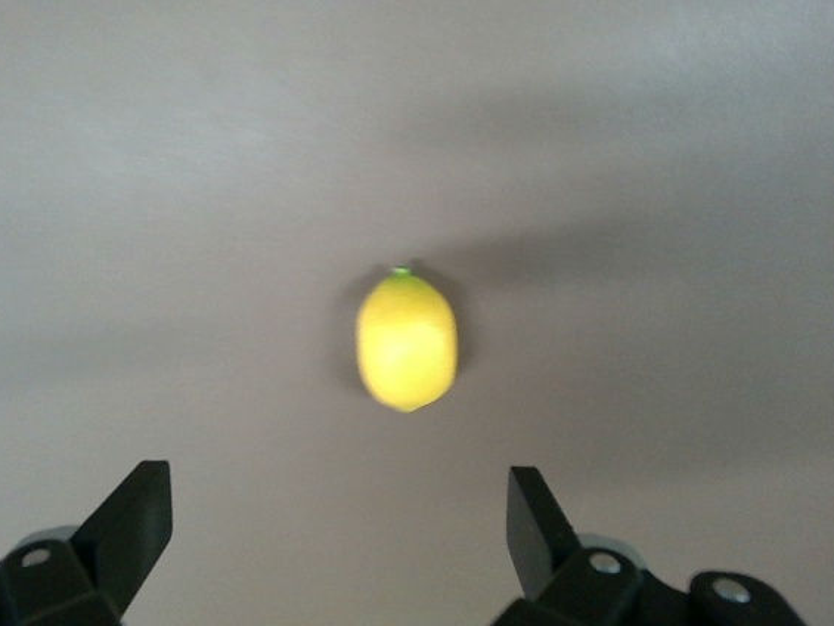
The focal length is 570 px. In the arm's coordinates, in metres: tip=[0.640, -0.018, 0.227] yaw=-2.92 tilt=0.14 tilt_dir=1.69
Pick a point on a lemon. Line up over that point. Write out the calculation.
Lemon: at (406, 329)
Spot straight below the gripper: (365, 301)
Offset right in the image ≈ 0.025 m
Offset up in the image ≈ -0.011 m
Image right, in the arm's axes = (cos(yaw), sin(yaw)) = (cos(-2.92), sin(-2.92)) = (-0.976, -0.220)
Image up, in the arm's axes = (-sin(yaw), cos(yaw)) = (0.220, -0.976)
Move = offset right × image right + offset up × image up = 0.025 × (-0.976, -0.220) + (-0.011) × (0.220, -0.976) = (-0.027, 0.005) m
New position = tip + move = (0.640, -0.018) + (-0.027, 0.005) = (0.613, -0.013) m
Length of the move = √((-0.027)² + 0.005²) = 0.027 m
Lined up already (within 0.02 m)? 0.027 ≥ 0.02, so no
